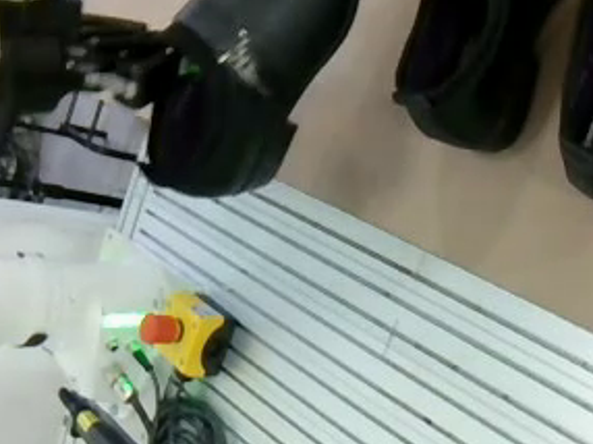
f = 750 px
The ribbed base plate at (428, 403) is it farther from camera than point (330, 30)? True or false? true
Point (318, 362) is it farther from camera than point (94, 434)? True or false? false
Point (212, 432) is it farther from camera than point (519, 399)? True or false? true
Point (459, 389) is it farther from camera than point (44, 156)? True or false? false
